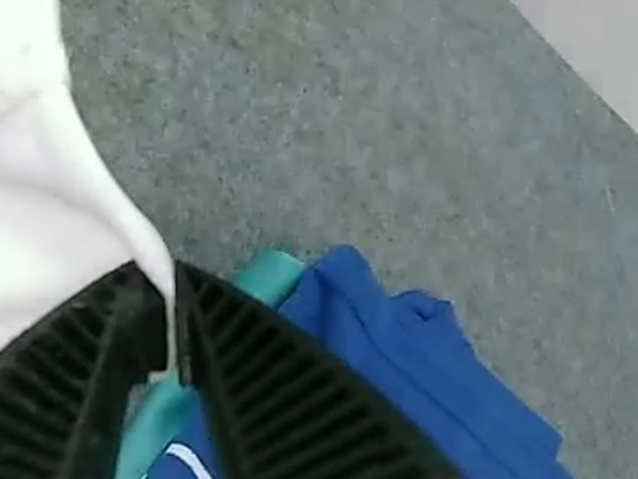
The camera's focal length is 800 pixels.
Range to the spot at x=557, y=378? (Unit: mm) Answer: 512 millimeters.
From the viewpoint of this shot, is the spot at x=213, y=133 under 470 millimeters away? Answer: Yes.
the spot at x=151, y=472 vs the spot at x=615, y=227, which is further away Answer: The spot at x=615, y=227.
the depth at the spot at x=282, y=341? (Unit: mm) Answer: 114 millimeters.
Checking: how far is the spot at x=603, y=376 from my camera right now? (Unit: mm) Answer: 541 millimeters.
